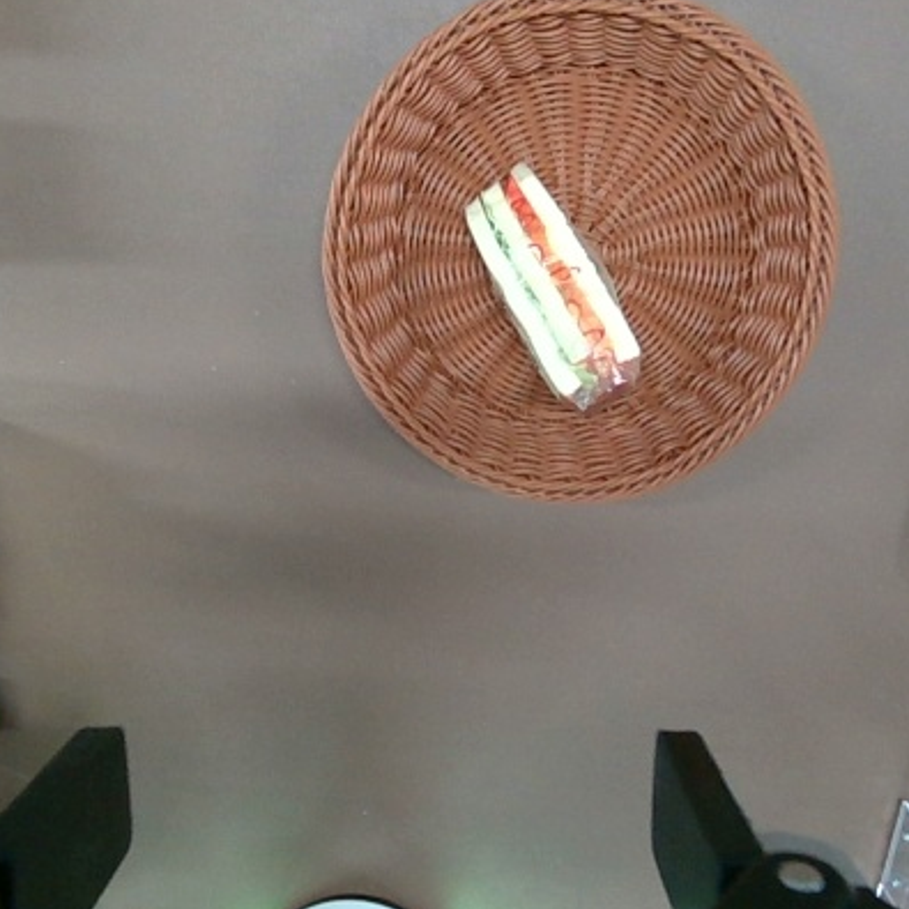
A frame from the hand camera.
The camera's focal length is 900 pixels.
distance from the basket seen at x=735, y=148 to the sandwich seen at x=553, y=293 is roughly 15.4 centimeters
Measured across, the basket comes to 29.5 centimeters.
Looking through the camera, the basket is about 52.8 centimeters away.
